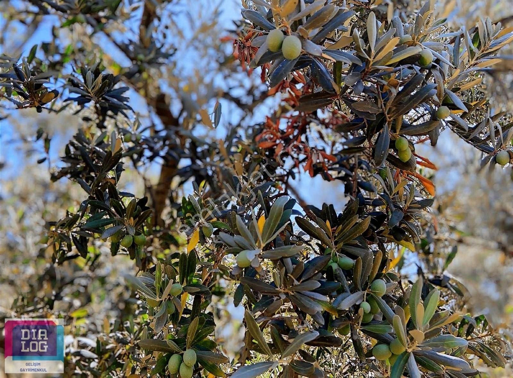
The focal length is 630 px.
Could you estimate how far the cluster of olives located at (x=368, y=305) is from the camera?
26.5 inches from the camera.

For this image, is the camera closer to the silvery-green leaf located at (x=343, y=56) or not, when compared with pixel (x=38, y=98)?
Yep.

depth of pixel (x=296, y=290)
It's roughly 25.7 inches from the lens.

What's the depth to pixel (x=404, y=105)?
The depth is 27.7 inches.

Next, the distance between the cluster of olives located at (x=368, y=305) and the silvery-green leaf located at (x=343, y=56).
roughly 10.5 inches

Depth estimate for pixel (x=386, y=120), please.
Roughly 28.7 inches.

